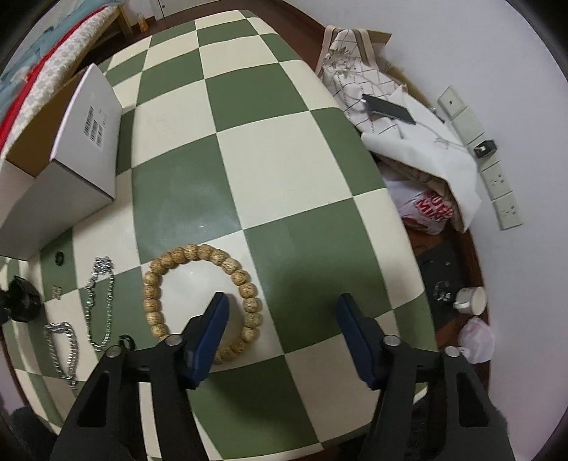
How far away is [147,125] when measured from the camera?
0.475ft

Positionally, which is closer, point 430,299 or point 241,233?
point 241,233

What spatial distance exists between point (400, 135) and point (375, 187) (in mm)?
421

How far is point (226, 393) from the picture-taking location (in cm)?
11.1

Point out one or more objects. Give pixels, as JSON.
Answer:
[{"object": "silver chain", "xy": [101, 301]}, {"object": "small dark ring", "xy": [60, 257]}, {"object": "wooden bead bracelet", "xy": [199, 254]}]

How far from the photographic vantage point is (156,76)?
15.9 centimetres

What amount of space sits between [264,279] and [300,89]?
160 millimetres

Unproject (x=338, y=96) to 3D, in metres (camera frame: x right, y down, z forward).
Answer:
(0.150, -0.389, 0.483)

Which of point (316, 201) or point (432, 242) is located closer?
point (316, 201)

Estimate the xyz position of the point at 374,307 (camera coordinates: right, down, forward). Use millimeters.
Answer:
(58, 42, 125)

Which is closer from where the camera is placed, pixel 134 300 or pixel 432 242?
pixel 134 300

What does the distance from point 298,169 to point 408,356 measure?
0.407 feet

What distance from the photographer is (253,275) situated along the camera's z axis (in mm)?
126

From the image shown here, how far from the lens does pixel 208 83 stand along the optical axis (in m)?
0.15

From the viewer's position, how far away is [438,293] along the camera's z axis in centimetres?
54.1

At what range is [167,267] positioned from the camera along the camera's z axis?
12.2 cm

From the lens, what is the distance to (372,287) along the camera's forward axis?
0.13 metres

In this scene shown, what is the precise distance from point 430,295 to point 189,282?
2.196ft
